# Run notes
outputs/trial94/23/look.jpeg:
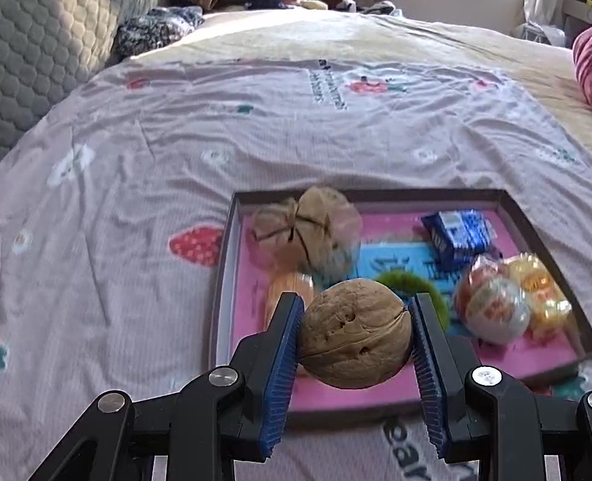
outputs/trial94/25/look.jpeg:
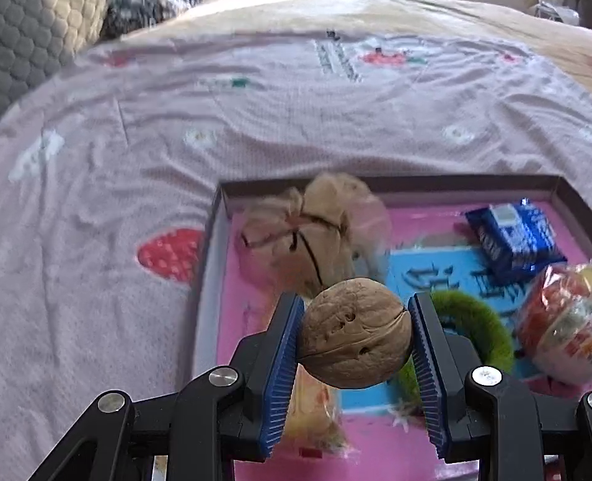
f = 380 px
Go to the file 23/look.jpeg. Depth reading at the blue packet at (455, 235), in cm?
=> 34.0 cm
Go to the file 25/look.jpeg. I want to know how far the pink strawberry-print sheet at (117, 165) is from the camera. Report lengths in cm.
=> 35.4 cm
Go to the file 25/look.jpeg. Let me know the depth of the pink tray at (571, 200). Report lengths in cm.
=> 27.2 cm
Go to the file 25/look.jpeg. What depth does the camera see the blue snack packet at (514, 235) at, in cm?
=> 24.2 cm
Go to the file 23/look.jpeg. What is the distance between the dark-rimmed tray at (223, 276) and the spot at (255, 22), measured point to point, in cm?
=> 115.9 cm
